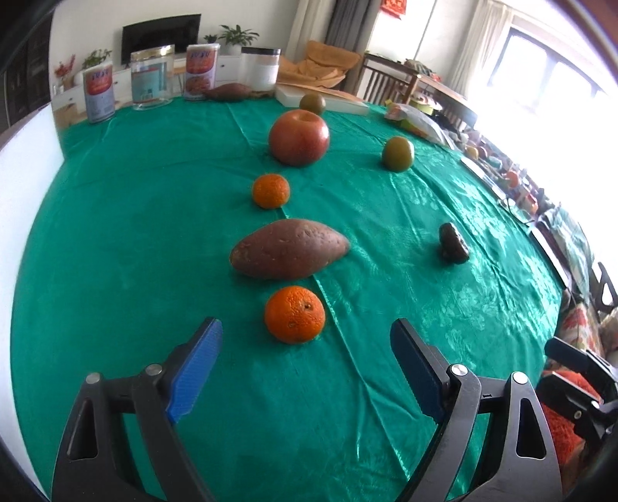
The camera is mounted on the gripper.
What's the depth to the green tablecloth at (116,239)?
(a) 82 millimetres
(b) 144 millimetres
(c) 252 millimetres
(b) 144 millimetres
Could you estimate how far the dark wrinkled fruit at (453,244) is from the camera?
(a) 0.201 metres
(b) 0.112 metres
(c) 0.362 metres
(a) 0.201 metres
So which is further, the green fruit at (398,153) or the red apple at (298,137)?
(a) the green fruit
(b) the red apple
(a) the green fruit
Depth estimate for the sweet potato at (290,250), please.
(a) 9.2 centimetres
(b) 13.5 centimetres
(b) 13.5 centimetres
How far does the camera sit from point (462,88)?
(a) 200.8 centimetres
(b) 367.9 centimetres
(a) 200.8 centimetres
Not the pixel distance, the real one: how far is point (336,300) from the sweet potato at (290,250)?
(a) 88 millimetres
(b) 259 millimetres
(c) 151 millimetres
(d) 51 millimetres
(d) 51 millimetres
